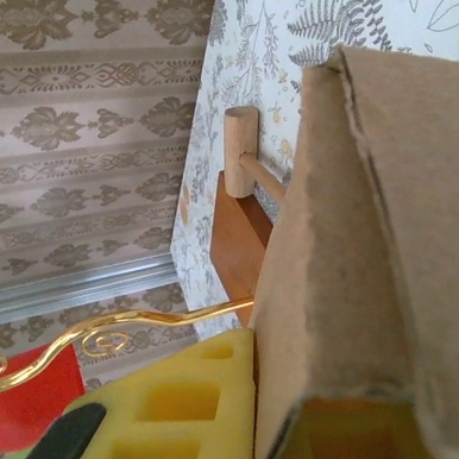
1. How far would my fingertips travel in a straight line to get to the cardboard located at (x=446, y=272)? Round it. Tell me briefly.
Something like 0.05 m.
